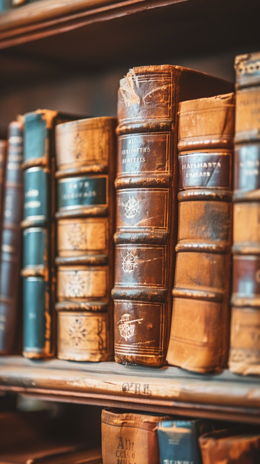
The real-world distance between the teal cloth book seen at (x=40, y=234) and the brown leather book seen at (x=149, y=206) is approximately 11.4 centimetres.
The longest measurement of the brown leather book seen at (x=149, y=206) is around 23.4 centimetres.
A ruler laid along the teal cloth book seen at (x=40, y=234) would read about 21.6 centimetres.
